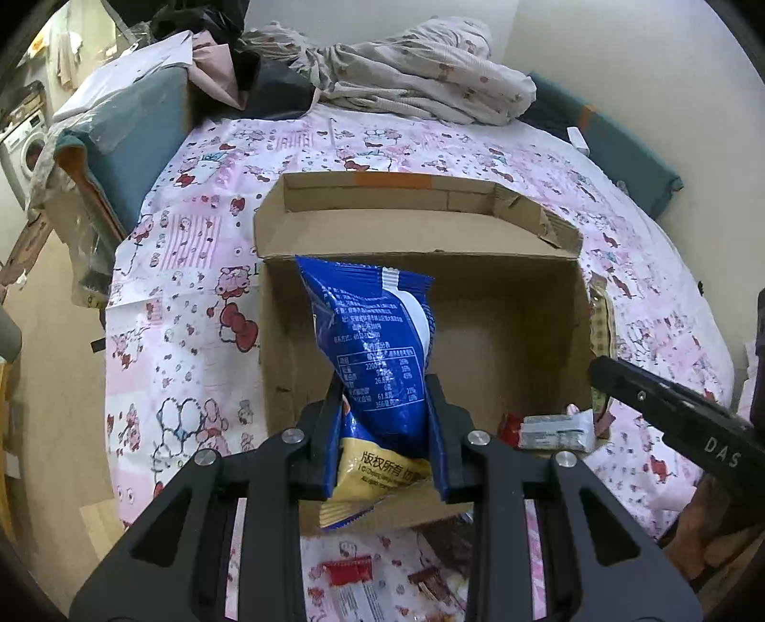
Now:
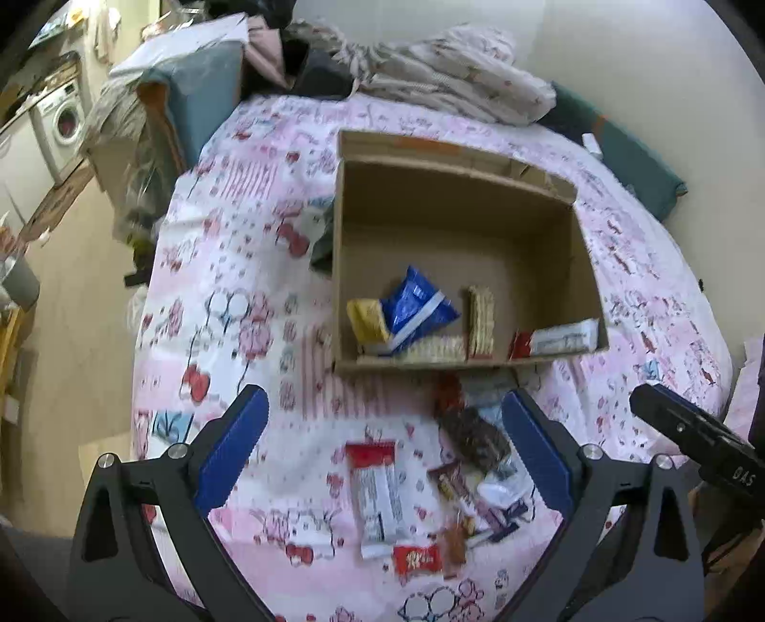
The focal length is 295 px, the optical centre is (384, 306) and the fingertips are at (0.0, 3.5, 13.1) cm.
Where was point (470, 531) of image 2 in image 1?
out of view
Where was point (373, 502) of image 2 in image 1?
[354, 611]
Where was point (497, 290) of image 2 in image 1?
[479, 369]
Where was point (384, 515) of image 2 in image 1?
[365, 620]
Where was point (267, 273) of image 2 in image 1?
[215, 373]
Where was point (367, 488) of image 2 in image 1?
[346, 601]
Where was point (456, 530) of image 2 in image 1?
out of view
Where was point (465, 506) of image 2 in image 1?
[445, 607]
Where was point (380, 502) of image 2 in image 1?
[361, 611]
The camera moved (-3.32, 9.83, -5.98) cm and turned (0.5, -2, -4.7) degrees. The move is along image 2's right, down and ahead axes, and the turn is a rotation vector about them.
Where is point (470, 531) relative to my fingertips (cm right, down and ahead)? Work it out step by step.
Match in image 1: out of view, so can't triangulate
Depth ≈ 19.6 cm
Right of the camera ≈ 7.6 cm
Down from the camera ≈ 19.8 cm
From the fingertips = (right, down, depth) − fingertips = (7.6, 19.8, 19.6) − (0.0, 3.5, 13.1) = (7.6, 16.3, 6.5) cm
Between the fingers? no
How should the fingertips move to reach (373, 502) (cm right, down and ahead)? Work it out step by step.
Match in image 1: (354, 611)
Lens distortion: too large to triangulate
Depth ≈ 20.6 cm
Right of the camera ≈ -0.9 cm
Down from the camera ≈ 16.2 cm
From the fingertips = (right, down, depth) − fingertips = (-0.9, 16.2, 20.6) − (0.0, 3.5, 13.1) = (-0.9, 12.7, 7.5) cm
Between the fingers? no
